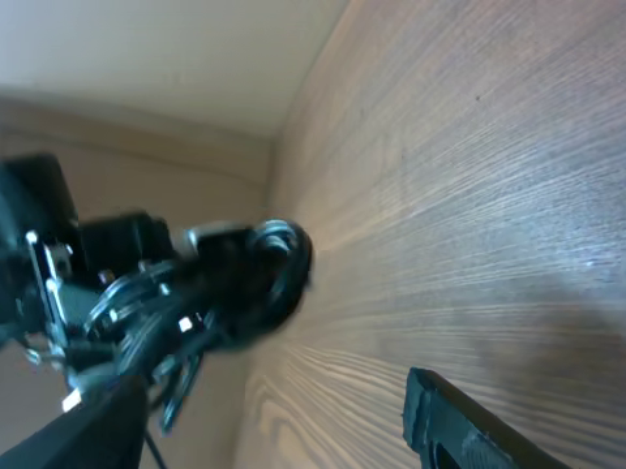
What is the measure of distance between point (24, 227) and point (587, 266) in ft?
1.012

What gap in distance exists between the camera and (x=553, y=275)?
0.220 m

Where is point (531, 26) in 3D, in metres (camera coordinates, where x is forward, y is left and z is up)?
(0.262, -0.131, 0.125)

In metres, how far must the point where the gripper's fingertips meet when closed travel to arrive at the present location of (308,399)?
0.459

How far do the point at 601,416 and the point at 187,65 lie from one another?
2.697ft

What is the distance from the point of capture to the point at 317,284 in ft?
1.829

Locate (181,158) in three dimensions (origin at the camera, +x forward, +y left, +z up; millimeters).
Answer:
(991, 314, 182)

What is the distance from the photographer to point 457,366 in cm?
27.7

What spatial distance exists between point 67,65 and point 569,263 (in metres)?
0.945

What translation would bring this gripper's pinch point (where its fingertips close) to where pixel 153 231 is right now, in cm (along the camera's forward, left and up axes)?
(13.6, 8.2, 3.6)

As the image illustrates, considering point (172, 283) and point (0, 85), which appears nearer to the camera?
point (172, 283)

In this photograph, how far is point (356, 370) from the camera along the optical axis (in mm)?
412

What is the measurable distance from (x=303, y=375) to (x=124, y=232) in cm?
38.9

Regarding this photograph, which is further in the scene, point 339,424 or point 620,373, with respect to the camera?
point 339,424

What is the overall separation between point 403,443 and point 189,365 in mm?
209

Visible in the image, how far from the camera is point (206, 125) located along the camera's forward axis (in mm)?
994

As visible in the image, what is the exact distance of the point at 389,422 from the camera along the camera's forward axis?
341 millimetres

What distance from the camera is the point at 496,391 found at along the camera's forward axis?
0.242 metres

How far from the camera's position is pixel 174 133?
996 mm

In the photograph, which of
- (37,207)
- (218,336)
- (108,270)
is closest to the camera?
(218,336)

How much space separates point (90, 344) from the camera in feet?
0.613

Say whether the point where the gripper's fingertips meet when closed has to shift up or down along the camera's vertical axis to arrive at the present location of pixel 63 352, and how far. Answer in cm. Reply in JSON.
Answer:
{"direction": "down", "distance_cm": 2.3}

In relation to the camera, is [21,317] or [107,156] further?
[107,156]

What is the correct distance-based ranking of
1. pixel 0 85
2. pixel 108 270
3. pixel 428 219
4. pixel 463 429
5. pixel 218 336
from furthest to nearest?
pixel 0 85, pixel 428 219, pixel 108 270, pixel 218 336, pixel 463 429

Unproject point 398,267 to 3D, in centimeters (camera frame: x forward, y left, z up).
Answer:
(36.7, -7.2, -2.8)

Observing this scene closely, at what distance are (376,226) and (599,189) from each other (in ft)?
0.755

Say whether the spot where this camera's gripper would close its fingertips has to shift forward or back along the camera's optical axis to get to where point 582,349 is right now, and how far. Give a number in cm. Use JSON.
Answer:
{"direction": "forward", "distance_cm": 10.4}
